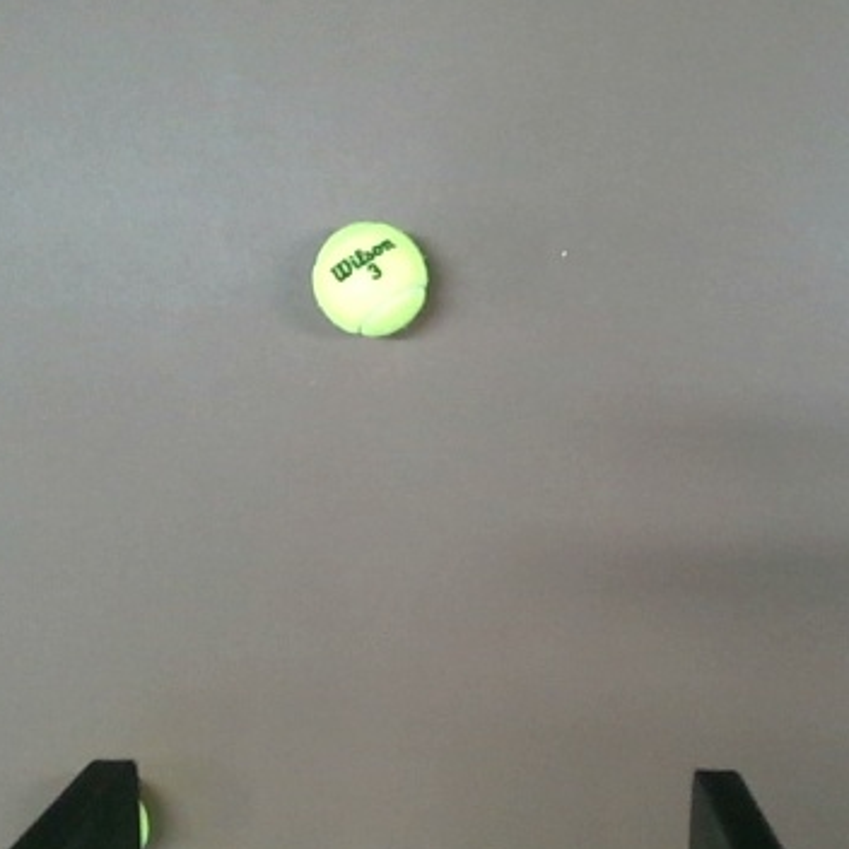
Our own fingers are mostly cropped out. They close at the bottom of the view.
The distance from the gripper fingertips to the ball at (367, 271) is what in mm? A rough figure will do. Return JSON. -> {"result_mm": 420}
